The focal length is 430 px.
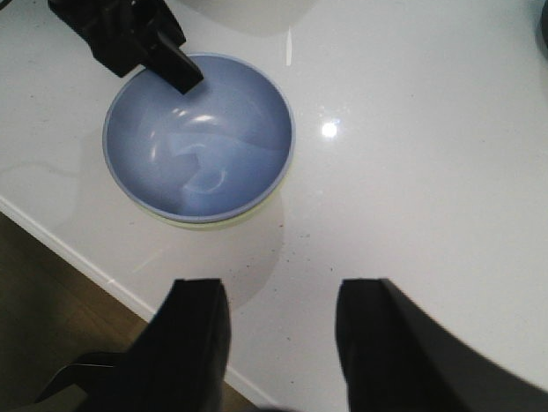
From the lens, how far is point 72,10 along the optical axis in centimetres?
22.9

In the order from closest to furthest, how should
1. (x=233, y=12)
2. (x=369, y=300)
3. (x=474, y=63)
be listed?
(x=369, y=300) → (x=474, y=63) → (x=233, y=12)

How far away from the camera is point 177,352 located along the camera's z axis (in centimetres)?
8.5

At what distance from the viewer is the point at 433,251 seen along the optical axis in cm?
34.6

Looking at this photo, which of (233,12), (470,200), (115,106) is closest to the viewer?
(115,106)

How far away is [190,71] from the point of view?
305 mm

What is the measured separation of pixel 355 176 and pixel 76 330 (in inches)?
35.65

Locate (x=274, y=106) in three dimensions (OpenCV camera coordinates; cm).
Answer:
(0.0, -7.6, 33.0)

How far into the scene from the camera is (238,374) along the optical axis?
1.031 ft

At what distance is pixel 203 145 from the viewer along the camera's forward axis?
0.37 m

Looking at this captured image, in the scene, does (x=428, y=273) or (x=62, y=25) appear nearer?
(x=428, y=273)

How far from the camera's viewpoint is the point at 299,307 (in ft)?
1.09

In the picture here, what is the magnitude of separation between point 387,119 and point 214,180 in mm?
167

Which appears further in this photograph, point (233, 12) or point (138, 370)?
point (233, 12)

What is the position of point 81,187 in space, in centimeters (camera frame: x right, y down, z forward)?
(-16.4, -1.6, 37.2)

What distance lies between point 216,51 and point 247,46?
3.1 centimetres

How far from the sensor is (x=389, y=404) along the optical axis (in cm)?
7.9

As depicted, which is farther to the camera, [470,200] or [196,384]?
[470,200]

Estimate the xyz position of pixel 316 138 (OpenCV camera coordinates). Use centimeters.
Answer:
(3.8, -6.1, 38.8)

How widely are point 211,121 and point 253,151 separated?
4.6 centimetres

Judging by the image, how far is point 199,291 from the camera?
0.10 m

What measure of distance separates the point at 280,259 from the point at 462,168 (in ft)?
0.58

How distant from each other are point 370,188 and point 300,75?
0.13 meters
